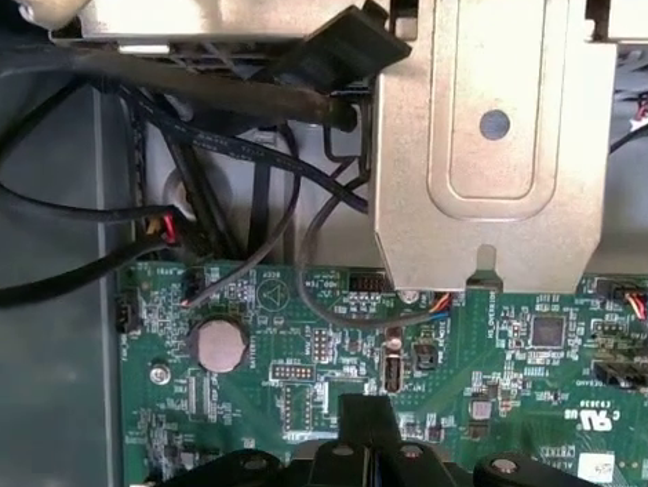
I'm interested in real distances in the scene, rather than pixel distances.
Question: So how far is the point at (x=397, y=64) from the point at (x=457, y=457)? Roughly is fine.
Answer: My estimate is 16 cm.

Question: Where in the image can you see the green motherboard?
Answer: (x=524, y=348)

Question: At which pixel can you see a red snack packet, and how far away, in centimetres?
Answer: I can't find the red snack packet in this picture.

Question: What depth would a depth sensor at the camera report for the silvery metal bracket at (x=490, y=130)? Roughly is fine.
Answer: The silvery metal bracket at (x=490, y=130) sits about 11 cm away.

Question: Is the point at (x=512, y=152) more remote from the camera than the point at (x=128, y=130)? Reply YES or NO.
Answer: NO

